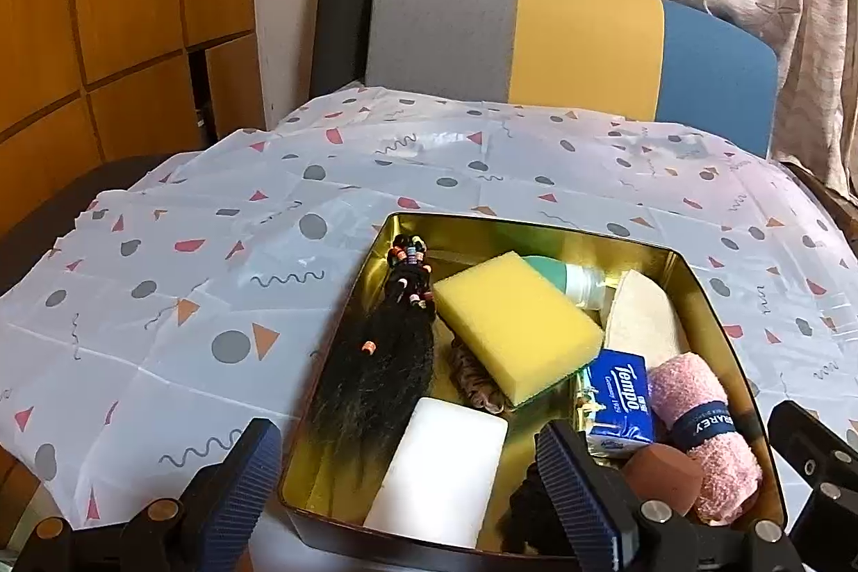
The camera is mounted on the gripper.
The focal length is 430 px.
Which direction, right or left, is a sideways-moving arm going if it passes over the black braided hairpiece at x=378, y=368 before the yellow sponge?
right
Which side of the yellow sponge would I tap, right or left as seen in the image, to move it closer to the black braided hairpiece?
right
